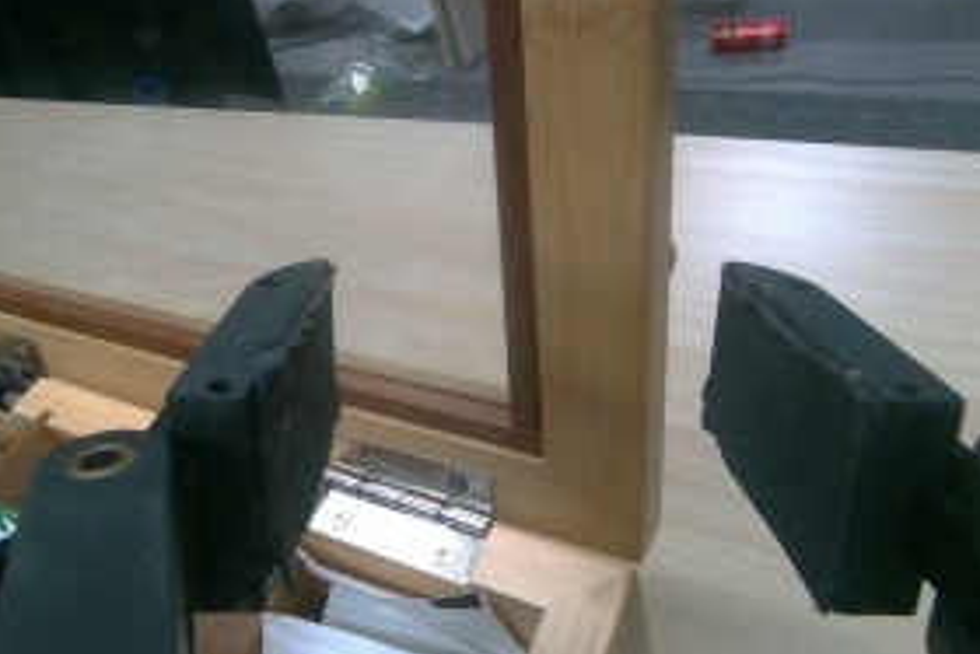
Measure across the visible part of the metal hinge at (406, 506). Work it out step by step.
True span: about 1.9 cm
Edges: (388, 558), (422, 462)
Span in the image = sqrt((422 - 388)^2 + (558 - 462)^2) = 102 px
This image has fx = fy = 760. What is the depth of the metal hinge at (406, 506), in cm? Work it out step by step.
Depth = focal length * true span / span in the image = 760 * 1.9 / 102 = 14.2 cm
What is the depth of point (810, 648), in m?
0.181
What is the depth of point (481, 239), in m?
0.131
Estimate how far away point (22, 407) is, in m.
0.196
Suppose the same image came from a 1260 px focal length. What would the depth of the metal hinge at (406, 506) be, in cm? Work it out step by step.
Depth = focal length * true span / span in the image = 1260 * 1.9 / 102 = 23.5 cm
